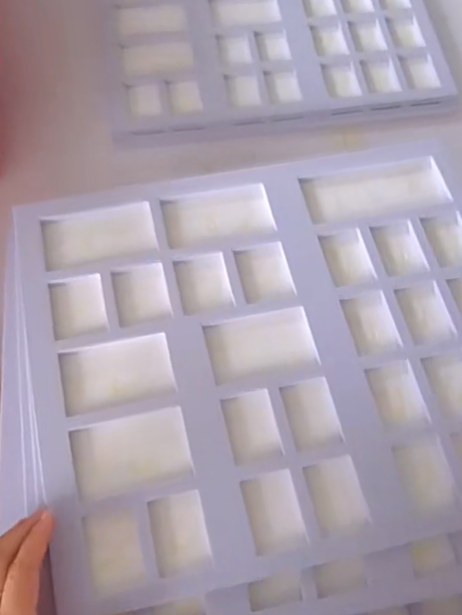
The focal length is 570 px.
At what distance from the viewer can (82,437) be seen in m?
0.44

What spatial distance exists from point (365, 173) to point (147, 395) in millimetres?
308

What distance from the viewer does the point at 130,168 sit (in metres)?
0.65

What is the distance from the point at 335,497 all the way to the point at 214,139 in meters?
0.43

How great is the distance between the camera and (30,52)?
0.66m

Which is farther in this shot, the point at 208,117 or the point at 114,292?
the point at 208,117

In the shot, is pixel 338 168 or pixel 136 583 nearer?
pixel 136 583

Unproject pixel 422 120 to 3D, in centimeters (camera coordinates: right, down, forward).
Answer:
(23.1, -22.8, 70.2)

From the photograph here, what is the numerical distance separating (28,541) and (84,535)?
0.153ft

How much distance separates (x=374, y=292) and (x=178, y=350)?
0.18 meters

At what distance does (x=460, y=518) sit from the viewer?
45.4cm

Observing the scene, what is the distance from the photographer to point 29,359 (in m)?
0.47

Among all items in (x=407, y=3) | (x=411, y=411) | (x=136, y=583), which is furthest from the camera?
(x=407, y=3)

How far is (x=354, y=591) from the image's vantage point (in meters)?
0.43

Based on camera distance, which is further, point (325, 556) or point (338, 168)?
point (338, 168)

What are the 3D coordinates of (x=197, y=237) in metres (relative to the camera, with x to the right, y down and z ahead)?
(-0.032, -0.064, 0.517)

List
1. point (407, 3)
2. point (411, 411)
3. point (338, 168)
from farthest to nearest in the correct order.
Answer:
point (407, 3)
point (338, 168)
point (411, 411)

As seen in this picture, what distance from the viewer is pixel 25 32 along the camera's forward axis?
672mm

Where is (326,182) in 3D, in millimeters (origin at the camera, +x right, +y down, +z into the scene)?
(92, -122, 560)

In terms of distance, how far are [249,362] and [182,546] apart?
153 millimetres

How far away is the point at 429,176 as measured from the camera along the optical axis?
0.57 meters

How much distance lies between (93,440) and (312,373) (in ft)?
0.62

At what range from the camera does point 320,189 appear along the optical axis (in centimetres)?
55.8
